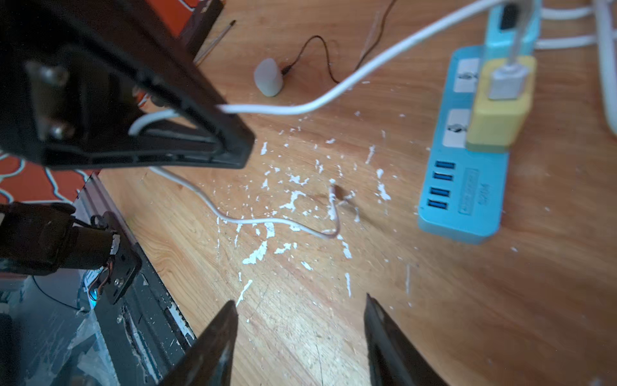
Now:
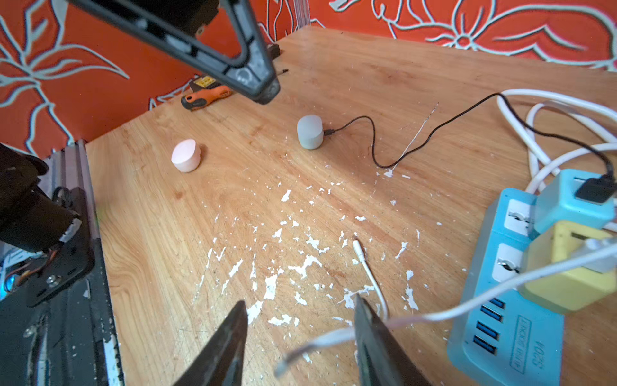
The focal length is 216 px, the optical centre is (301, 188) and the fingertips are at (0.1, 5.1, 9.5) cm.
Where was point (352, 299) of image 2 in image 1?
[335, 211]
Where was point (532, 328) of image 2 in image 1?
[478, 175]
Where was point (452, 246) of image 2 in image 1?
[415, 132]
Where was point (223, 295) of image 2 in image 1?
[236, 247]
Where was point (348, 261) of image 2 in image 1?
[326, 182]
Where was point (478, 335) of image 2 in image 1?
[432, 199]
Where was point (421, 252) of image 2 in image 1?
[388, 148]
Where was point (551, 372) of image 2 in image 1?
[494, 204]
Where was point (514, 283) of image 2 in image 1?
[462, 142]
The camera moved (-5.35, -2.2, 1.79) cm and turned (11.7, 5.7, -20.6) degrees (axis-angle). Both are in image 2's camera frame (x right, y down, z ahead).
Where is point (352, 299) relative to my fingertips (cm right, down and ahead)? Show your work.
Same point in image 1: (335, 211)
Lens distortion: small
With the camera's turn undone = (335, 211) rotated by (-11.7, -5.7, 20.6) degrees = (296, 263)
Shift in x = 296 - 352 = -56 px
Pixels from centre = 296 - 301 = -5 px
Depth = (focal length * move right - pixels from centre * move ahead) / shift = (216 * (-5.35) - (-5) * 1.79) / (-56) = (-1155.6 - (-8.95)) / (-56) = -1146.65 / (-56) = 20.5 cm
Right of the camera: about 4.9 cm
Down from the camera: about 9.9 cm
Offset = (right, down, depth) - fingertips = (4.9, 9.9, 20.5) - (0.1, 5.1, 9.5) = (4.8, 4.8, 11.0) cm
Between the fingers? no
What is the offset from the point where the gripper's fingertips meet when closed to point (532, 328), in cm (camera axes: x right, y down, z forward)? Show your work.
Same point in image 1: (478, 175)
Lens distortion: small
With the camera's turn undone = (478, 175) rotated by (-11.7, -5.7, 20.6) degrees = (437, 275)
Shift in x = 437 - 532 = -95 px
Pixels from centre = 437 - 301 = 136 px
Depth = (focal length * move right - pixels from centre * move ahead) / shift = (216 * (-5.35) - 136 * 1.79) / (-95) = (-1155.6 - 243.44) / (-95) = -1399.04 / (-95) = 14.7 cm
Right of the camera: about 15.7 cm
Down from the camera: about 8.9 cm
Offset = (right, down, depth) - fingertips = (15.7, 8.9, 14.7) - (0.1, 5.1, 9.5) = (15.6, 3.8, 5.2) cm
Between the fingers? no
